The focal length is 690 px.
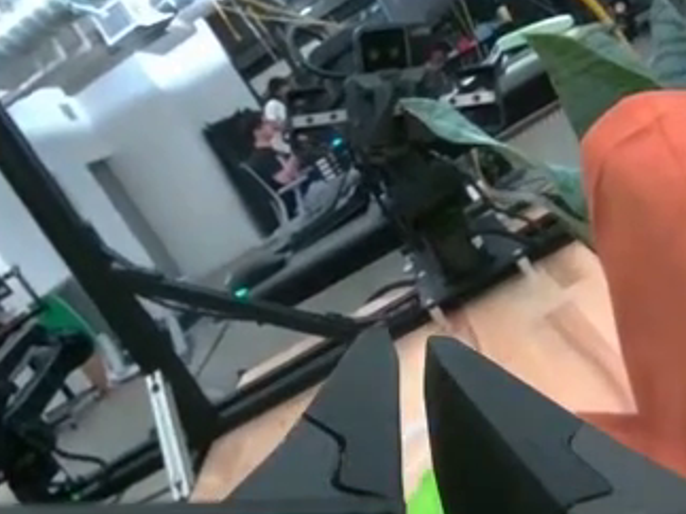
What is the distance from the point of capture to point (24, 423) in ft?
2.845

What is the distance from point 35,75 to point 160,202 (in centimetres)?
122.5

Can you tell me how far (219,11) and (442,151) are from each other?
4472 mm

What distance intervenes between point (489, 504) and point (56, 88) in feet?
17.207

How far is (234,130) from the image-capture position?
4.950 m

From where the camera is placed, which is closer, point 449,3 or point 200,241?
point 449,3

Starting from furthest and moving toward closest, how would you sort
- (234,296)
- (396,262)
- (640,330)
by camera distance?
(396,262), (234,296), (640,330)

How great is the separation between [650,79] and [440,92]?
1.114 ft

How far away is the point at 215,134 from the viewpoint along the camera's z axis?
16.192ft

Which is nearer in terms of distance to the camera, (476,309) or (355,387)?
(355,387)

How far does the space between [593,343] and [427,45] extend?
285mm

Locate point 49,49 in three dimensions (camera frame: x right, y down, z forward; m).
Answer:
(-2.040, -1.442, 4.725)

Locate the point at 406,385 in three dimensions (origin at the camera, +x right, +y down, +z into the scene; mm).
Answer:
(8, 16, 85)

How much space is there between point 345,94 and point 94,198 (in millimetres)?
4635

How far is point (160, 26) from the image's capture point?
15.722 ft

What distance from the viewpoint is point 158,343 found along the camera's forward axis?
80.4 cm

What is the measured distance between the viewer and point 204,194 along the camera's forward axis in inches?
196.26

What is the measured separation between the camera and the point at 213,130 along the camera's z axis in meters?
4.931

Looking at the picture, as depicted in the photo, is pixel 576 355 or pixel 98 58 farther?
pixel 98 58

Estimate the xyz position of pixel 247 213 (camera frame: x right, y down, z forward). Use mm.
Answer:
(-699, -319, 5025)

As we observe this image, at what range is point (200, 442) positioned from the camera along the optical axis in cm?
83.3

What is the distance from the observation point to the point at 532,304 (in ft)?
2.161

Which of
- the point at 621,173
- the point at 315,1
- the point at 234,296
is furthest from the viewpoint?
the point at 315,1
